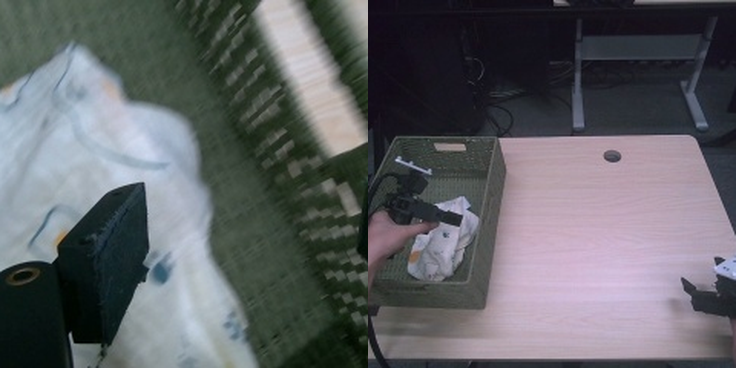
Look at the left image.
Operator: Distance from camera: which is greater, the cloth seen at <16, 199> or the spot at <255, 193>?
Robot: In this photo, of the cloth seen at <16, 199> and the spot at <255, 193>, the more distant one is the spot at <255, 193>.
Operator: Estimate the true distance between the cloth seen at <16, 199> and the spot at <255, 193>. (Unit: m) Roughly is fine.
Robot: The distance of the cloth seen at <16, 199> from the spot at <255, 193> is about 0.14 m.
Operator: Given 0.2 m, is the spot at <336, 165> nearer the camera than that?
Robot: Yep
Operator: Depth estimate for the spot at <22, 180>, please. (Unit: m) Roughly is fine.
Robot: By my estimate, the spot at <22, 180> is 0.18 m from the camera.
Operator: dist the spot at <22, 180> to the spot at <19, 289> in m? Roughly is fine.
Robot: Taking depth into account, the spot at <22, 180> and the spot at <19, 289> are 0.13 m apart.
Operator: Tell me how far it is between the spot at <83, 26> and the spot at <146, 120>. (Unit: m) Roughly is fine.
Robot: The direct distance between the spot at <83, 26> and the spot at <146, 120> works out to 0.07 m.
